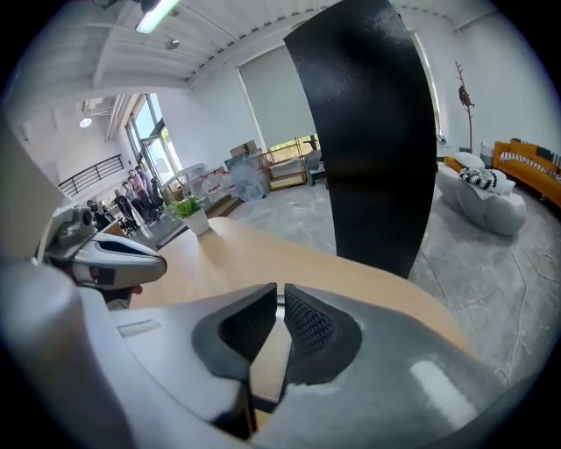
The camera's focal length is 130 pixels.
**Please tell me the depth of the surface at (171, 138) as seen from the camera.**
2.44 m

**Please compute the straight-line distance between the surface at (343, 291) and the surface at (385, 295).**
0.06 m

**What's the depth of the surface at (365, 111) in this frame?**
0.26 m

**From the camera's viewpoint, is the surface at (271, 169) closer in than the surface at (343, 291)? Yes or no?**
no

**The surface at (218, 119) nearer to the lens than the surface at (385, 295)? Yes or no?**
no

